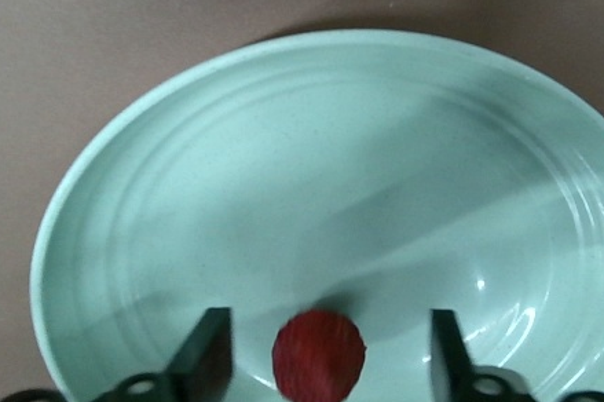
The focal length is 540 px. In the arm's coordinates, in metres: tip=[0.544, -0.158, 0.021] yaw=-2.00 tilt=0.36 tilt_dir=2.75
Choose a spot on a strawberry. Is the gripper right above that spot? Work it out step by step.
Strawberry: pixel (318, 353)
Where the gripper would land: (332, 283)
Error right in the picture ≈ -0.004 m
Error up in the picture ≈ -0.007 m
Picture right, in the arm's axes = (cos(yaw), sin(yaw)) = (cos(-2.00), sin(-2.00)) = (-0.416, -0.909)
Picture up, in the arm's axes = (-sin(yaw), cos(yaw)) = (0.909, -0.416)
Move = error right * picture right + error up * picture up = -0.004 * (-0.416, -0.909) + (-0.007) * (0.909, -0.416) = (-0.005, 0.007) m
Goal = tip + move = (0.544, -0.158) + (-0.005, 0.007) = (0.539, -0.151) m
Length of the move = sqrt((-0.005)^2 + 0.007^2) = 0.009 m
Lined up (within 0.02 m)? 0.009 < 0.02, so yes
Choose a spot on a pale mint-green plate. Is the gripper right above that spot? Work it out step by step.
Pale mint-green plate: pixel (388, 175)
Where the gripper would land: (332, 283)
Error right in the picture ≈ 0.019 m
Error up in the picture ≈ 0.042 m
Picture right, in the arm's axes = (cos(yaw), sin(yaw)) = (cos(-2.00), sin(-2.00)) = (-0.416, -0.909)
Picture up, in the arm's axes = (-sin(yaw), cos(yaw)) = (0.909, -0.416)
Move = error right * picture right + error up * picture up = 0.019 * (-0.416, -0.909) + 0.042 * (0.909, -0.416) = (0.030, -0.035) m
Goal = tip + move = (0.544, -0.158) + (0.030, -0.035) = (0.574, -0.193) m
Length of the move = sqrt(0.030^2 + (-0.035)^2) = 0.046 m
Lined up (within 0.02 m)? 0.046 >= 0.02, so no
